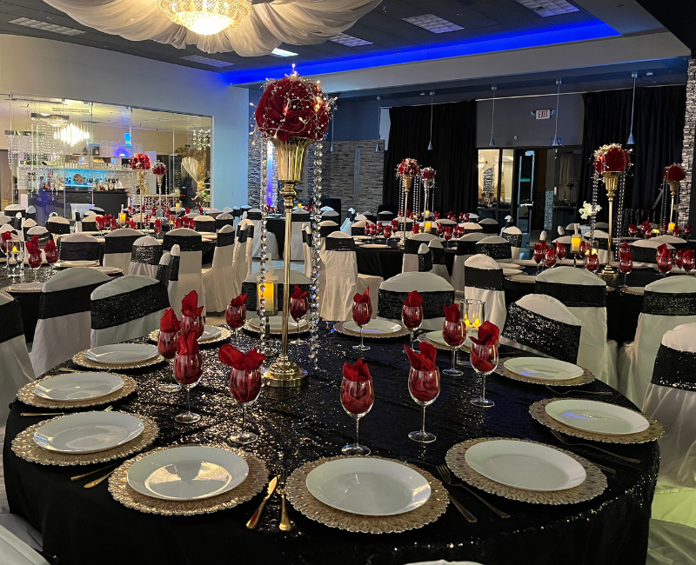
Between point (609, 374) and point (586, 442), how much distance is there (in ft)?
6.75

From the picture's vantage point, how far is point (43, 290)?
298cm

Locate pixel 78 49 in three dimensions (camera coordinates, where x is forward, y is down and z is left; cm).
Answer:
(1167, -437, 504)

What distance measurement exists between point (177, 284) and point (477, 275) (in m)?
2.87

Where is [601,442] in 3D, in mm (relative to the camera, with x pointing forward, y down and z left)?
(1560, 399, -634)

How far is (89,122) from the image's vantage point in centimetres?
1217

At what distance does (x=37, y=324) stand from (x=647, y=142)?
38.6 ft

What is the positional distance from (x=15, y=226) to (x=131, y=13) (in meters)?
4.32

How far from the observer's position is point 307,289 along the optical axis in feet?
10.8

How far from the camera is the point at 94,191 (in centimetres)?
1205

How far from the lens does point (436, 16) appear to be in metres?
9.32

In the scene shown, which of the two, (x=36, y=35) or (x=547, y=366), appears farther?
(x=36, y=35)

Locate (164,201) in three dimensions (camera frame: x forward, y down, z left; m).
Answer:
(13.69, -1.79, 4.02)

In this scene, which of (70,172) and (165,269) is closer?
(165,269)

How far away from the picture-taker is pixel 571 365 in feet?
7.15

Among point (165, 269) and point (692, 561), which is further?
point (165, 269)

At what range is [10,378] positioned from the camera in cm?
246

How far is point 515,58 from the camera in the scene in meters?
10.8

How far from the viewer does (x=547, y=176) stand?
13289 mm

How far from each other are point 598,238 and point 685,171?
3310mm

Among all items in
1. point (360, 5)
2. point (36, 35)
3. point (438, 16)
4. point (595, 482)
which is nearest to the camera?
point (595, 482)

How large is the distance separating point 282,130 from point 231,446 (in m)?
0.94

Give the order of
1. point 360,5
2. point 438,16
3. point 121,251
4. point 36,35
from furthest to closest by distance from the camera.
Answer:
1. point 36,35
2. point 438,16
3. point 121,251
4. point 360,5
